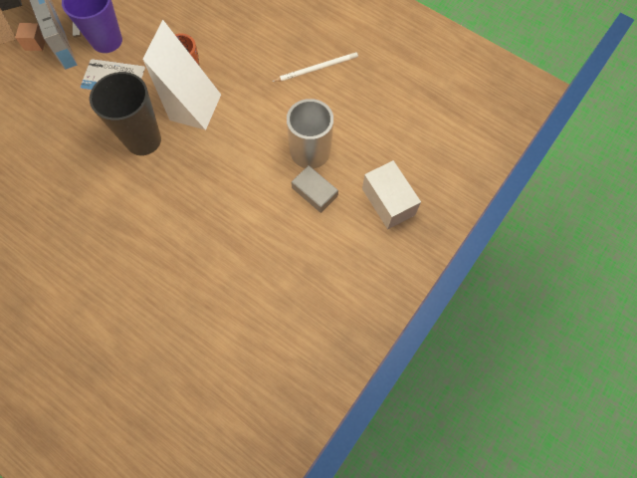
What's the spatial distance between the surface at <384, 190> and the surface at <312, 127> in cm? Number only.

15

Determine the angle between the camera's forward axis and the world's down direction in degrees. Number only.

21

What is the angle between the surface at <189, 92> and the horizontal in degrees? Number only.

67

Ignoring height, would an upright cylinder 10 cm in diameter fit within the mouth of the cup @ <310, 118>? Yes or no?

No

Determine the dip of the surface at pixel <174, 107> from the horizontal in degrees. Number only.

90

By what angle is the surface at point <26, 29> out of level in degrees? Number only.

0

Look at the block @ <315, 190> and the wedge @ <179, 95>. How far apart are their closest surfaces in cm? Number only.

16

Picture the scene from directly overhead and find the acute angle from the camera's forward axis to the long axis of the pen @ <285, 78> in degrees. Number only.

67

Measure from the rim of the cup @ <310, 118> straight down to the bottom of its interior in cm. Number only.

8

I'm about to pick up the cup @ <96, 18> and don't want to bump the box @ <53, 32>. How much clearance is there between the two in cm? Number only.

2

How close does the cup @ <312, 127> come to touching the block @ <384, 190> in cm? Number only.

6

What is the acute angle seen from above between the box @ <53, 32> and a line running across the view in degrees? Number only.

64

